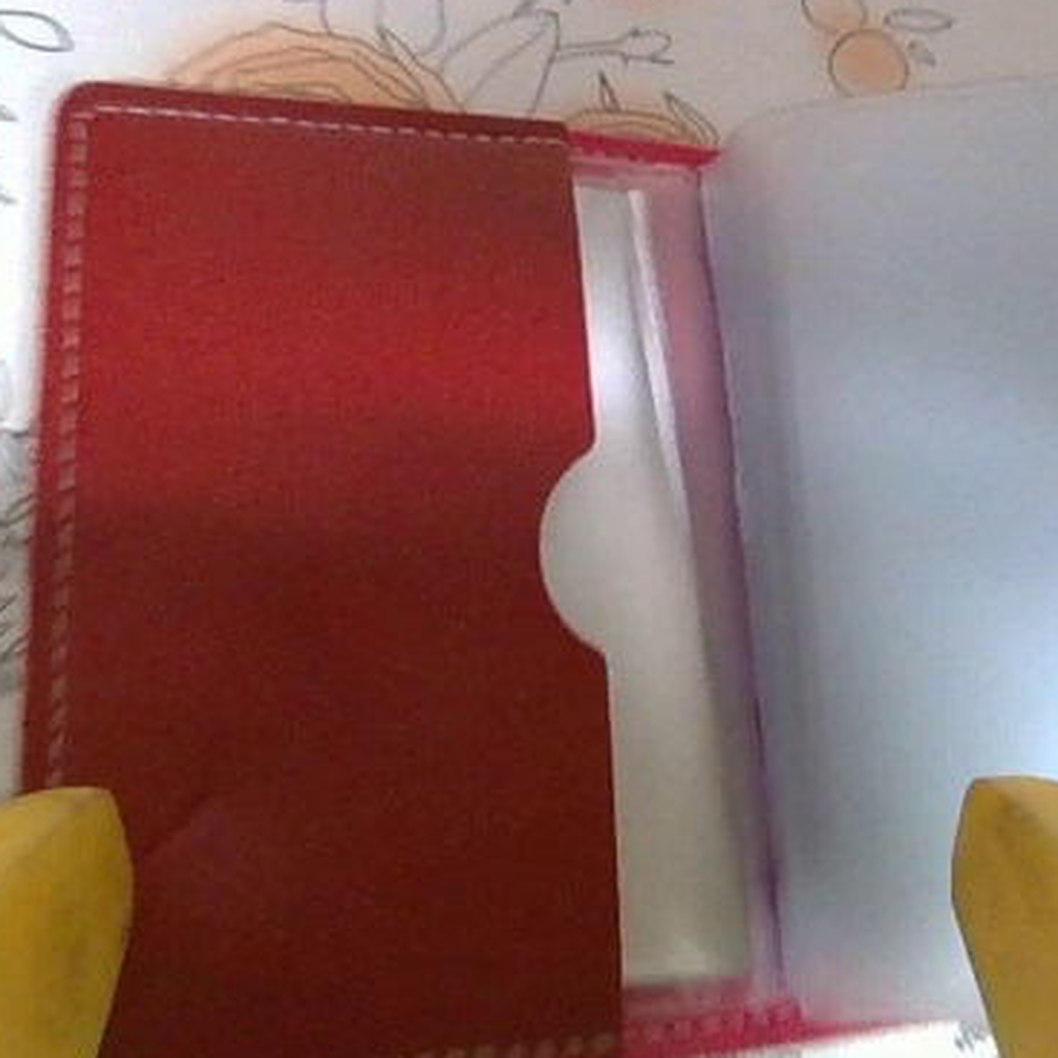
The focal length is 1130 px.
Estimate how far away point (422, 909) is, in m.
0.11
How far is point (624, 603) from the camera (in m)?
0.13
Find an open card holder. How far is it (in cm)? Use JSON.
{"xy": [327, 595], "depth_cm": 11.4}
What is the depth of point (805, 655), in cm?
12.3
